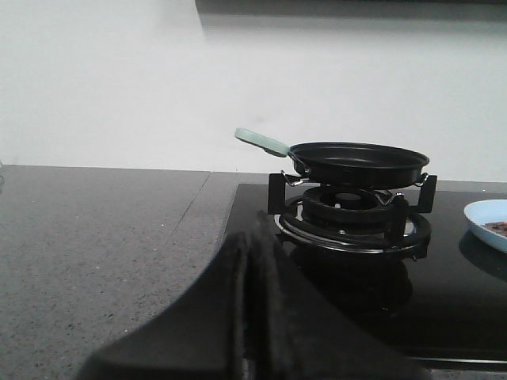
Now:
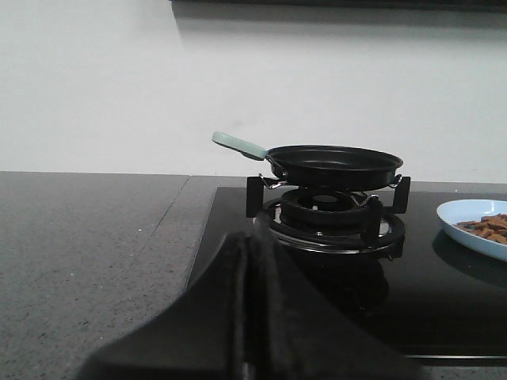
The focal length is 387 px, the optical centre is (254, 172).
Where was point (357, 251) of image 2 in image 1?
[381, 250]
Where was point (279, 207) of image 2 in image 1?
[300, 204]
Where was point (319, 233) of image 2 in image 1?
[342, 232]
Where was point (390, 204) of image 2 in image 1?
[416, 203]
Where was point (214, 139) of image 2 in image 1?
[236, 135]
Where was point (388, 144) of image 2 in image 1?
[416, 141]
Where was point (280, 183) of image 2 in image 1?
[302, 180]
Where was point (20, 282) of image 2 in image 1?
[47, 273]
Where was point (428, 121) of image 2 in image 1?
[456, 118]
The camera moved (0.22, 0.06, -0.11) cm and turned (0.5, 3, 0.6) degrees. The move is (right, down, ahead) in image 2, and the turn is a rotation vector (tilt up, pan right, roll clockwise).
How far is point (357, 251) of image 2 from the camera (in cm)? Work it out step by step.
Match in image 1: (381, 250)
Lens distortion: small
With the camera's turn undone = (381, 250) rotated by (-0.5, -3, -0.6) degrees = (360, 251)
Shift in x = 360 − 357 = 3 px, too small to triangulate
Estimated depth ≈ 40.2 cm
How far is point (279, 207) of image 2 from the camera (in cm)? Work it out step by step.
Match in image 1: (300, 204)
Lens distortion: small
With the camera's turn undone = (300, 204) rotated by (-0.5, -3, -0.6) degrees = (280, 207)
Shift in x = 280 − 279 = 1 px, too small to triangulate
Estimated depth ≈ 48.4 cm
